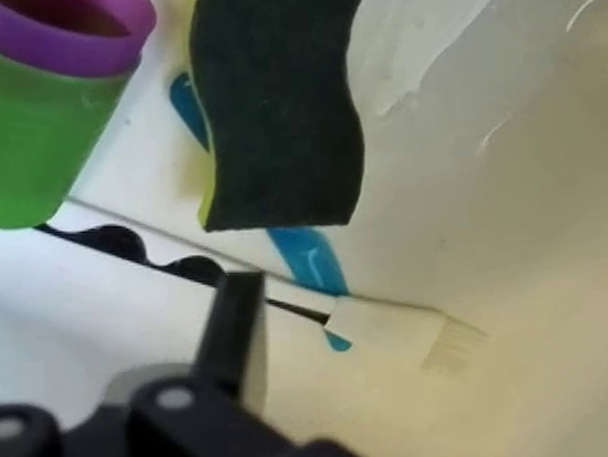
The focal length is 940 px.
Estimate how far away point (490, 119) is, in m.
0.448
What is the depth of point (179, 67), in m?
0.414
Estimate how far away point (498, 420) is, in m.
0.533
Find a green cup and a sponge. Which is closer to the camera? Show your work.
Green cup: pixel (14, 115), depth ≈ 34.3 cm
Sponge: pixel (271, 25), depth ≈ 39.3 cm
Comparison: 34.3 < 39.3
Closer: green cup
